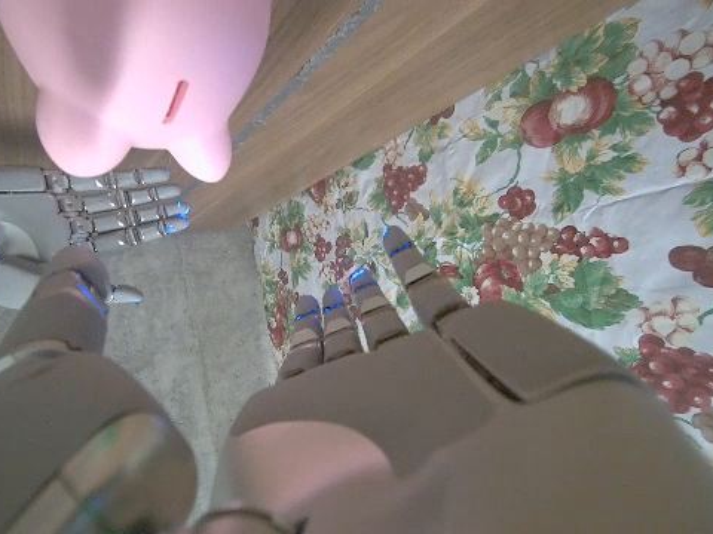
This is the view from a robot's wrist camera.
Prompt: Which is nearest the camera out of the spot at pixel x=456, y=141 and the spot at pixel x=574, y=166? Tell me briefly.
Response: The spot at pixel x=574, y=166 is in front.

